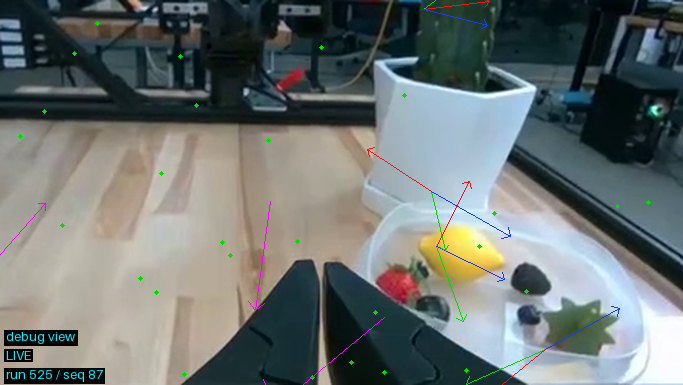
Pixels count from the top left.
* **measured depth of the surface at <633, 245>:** 0.492 metres
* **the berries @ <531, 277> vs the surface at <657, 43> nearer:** the berries @ <531, 277>
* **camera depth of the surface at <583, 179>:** 3.122 metres
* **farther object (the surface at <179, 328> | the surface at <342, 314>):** the surface at <179, 328>
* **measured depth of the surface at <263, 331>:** 0.072 metres
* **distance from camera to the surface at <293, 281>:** 0.092 metres
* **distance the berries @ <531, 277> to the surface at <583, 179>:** 3.009 metres
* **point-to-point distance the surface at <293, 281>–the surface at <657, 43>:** 4.506 metres
